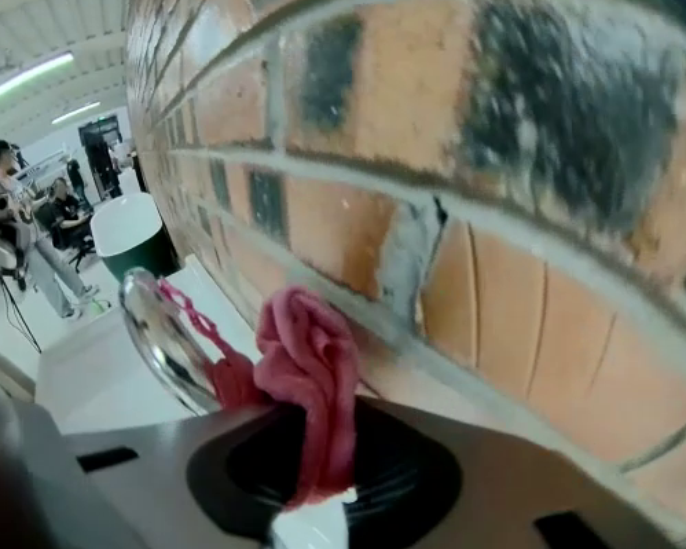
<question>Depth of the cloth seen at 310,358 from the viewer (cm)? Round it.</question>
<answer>9cm</answer>
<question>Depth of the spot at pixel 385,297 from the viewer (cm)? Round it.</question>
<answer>9cm</answer>
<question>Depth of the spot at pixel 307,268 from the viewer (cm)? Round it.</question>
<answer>12cm</answer>
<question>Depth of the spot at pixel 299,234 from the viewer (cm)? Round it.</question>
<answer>11cm</answer>
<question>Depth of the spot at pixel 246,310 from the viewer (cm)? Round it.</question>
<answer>29cm</answer>
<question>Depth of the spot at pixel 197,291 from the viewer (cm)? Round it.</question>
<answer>37cm</answer>
